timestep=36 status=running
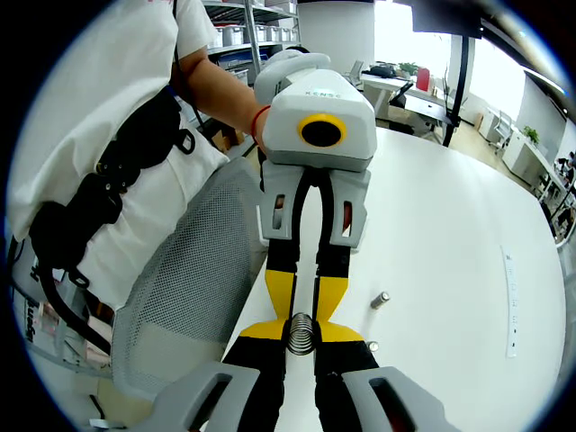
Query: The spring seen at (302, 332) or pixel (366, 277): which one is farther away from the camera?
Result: pixel (366, 277)
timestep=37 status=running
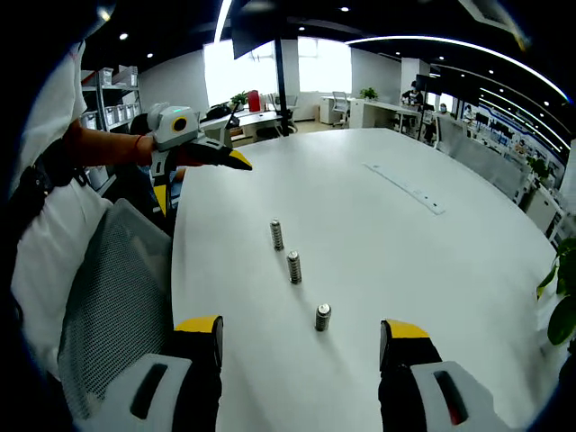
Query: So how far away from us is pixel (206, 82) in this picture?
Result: 272.8 centimeters
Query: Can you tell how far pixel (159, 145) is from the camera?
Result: 22.5 centimeters
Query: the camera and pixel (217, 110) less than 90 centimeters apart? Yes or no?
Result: no
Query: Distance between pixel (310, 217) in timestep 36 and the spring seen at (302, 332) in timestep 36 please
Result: 30.2 centimeters
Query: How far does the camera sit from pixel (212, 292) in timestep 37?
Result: 26.2 centimeters
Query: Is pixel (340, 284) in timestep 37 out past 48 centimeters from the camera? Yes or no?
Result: no
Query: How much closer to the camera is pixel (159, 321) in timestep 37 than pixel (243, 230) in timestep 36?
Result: 11.1 centimeters
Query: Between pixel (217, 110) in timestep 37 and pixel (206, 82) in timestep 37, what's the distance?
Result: 170.0 centimeters
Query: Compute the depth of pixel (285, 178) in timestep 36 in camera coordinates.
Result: 14.1 centimeters
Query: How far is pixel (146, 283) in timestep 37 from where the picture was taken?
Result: 24.2 centimeters
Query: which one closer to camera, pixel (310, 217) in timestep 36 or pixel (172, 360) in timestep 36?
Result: pixel (172, 360) in timestep 36
